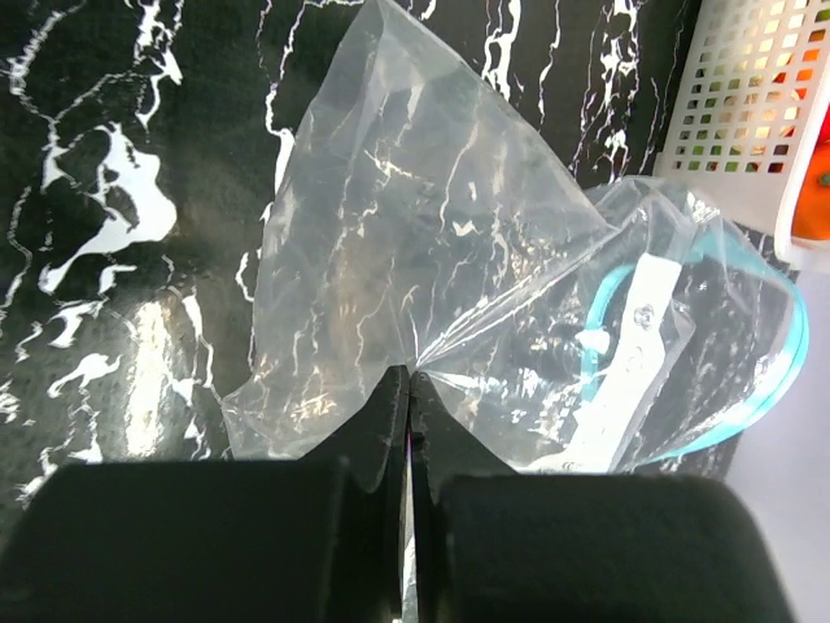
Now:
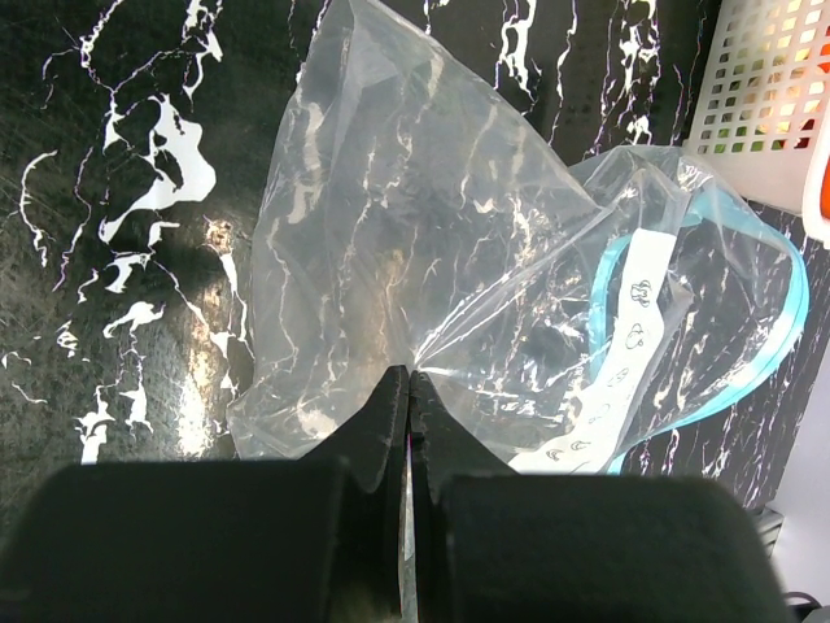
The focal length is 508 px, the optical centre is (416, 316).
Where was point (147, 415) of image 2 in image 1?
hidden
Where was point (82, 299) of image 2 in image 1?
[22, 357]
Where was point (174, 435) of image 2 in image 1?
hidden
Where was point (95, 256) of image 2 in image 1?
[37, 308]
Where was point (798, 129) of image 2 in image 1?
[772, 152]
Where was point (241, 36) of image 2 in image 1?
[204, 56]
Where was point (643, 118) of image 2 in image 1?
[621, 133]
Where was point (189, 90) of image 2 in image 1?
[144, 117]
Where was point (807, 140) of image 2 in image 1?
[781, 165]
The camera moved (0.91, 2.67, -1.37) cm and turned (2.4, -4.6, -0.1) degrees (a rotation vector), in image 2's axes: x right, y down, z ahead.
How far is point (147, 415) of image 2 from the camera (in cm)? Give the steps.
Same point in image 1: hidden, so can't triangulate
Depth by eye ≈ 21.2 cm
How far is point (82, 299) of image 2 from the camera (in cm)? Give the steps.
Same point in image 1: (22, 357)
Lens distortion: small
Without the rotation = (22, 357) rotated by (-2.4, 4.6, 0.1) degrees = (82, 375)
Disparity in y = 375 - 299 = 76 px
Pixels from centre = 375 - 316 = 59 px
Depth = (focal length · move down - pixels from centre · move ahead) / disparity = (508 · 2.67 - 59 · (-1.37)) / 76 = (1356.36 - (-80.83)) / 76 = 1437.19 / 76 = 18.9 cm
